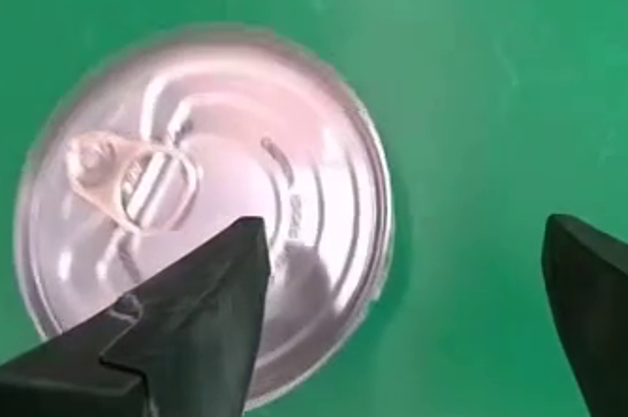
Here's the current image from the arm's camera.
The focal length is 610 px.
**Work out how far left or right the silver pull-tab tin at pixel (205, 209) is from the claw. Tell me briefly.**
Looks like 4.7 cm left.

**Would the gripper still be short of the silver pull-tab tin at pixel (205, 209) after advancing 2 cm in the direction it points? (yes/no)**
yes

